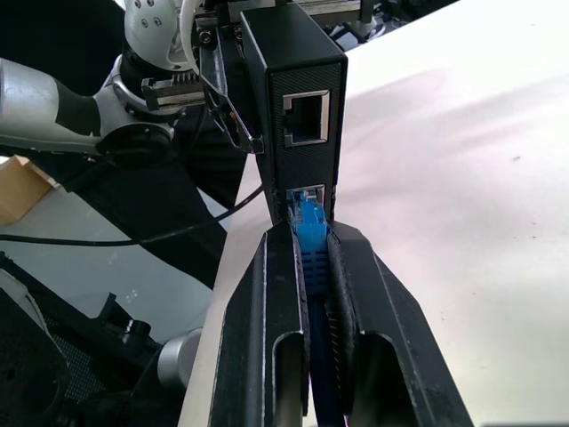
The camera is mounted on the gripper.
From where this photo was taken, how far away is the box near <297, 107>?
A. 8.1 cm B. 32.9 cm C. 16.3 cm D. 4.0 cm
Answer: A
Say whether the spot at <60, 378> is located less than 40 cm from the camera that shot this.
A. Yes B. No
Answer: A
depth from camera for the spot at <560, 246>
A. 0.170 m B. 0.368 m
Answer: A
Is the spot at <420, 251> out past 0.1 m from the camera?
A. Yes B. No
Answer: A
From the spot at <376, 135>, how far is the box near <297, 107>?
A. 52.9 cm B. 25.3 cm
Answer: B
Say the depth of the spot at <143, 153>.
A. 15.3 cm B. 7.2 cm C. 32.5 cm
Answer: C
